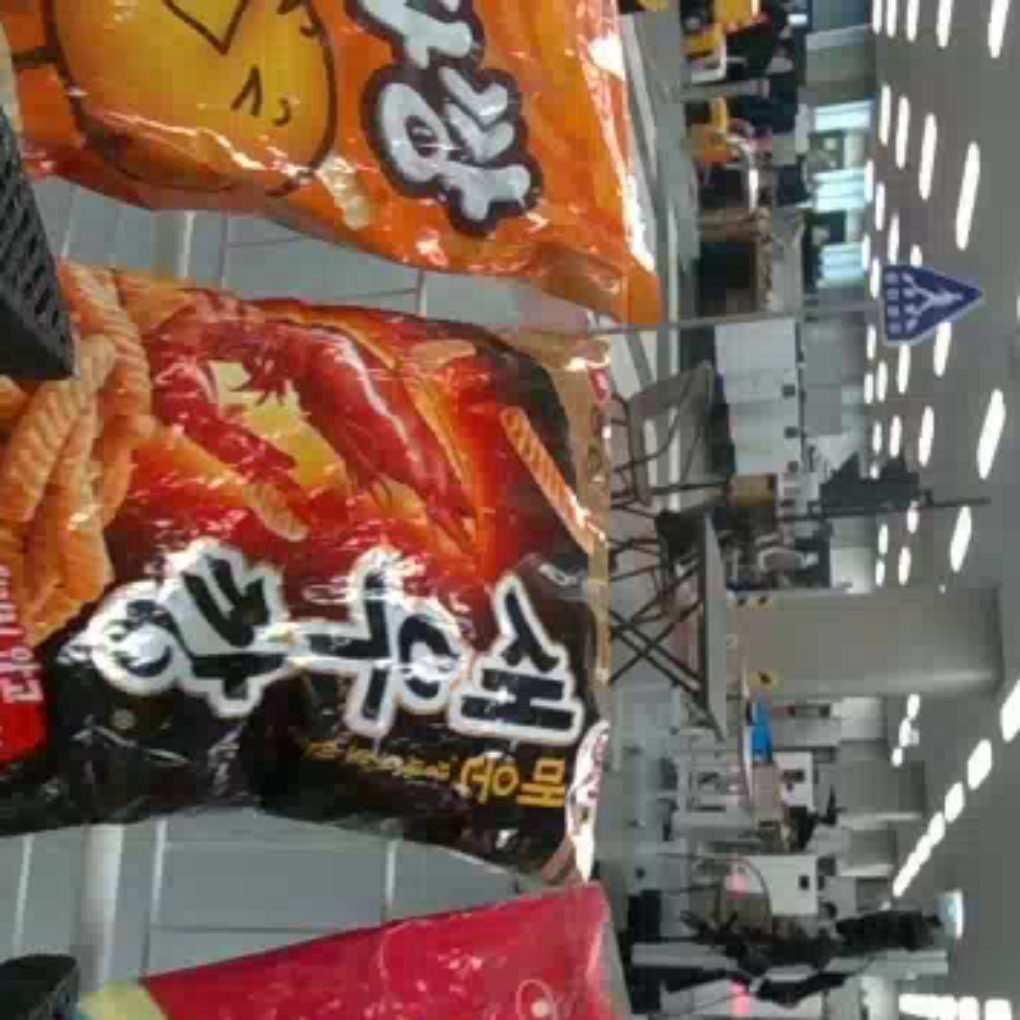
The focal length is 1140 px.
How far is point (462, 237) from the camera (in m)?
0.325
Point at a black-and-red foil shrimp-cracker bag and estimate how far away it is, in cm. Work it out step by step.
Pixel: (278, 560)
Edges: (177, 811), (180, 286)
Span in pixels = sqrt((180 - 177)**2 + (811 - 286)**2) = 525 px
Actual span ~ 13.2 cm
Distance = focal length * actual span / span in pixels = 1140 * 13.2 / 525 = 28.7 cm
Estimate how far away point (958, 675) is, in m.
5.963
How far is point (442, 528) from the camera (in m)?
0.297
